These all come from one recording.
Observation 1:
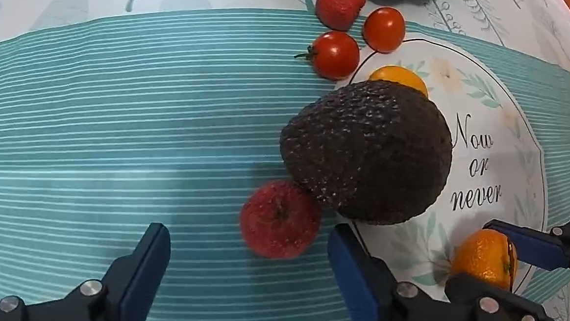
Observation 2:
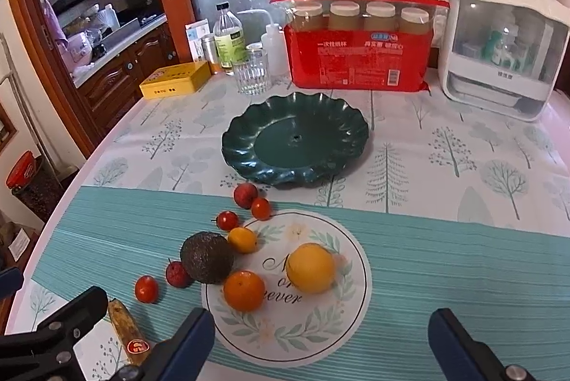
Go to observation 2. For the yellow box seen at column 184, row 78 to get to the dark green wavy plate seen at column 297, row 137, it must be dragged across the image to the right.
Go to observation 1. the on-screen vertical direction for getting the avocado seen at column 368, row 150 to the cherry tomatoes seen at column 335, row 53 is up
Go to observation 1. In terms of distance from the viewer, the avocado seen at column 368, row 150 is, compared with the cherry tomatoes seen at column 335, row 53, closer.
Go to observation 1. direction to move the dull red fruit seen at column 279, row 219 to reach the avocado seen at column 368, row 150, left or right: right
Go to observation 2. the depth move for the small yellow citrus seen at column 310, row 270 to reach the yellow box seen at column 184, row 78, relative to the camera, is farther
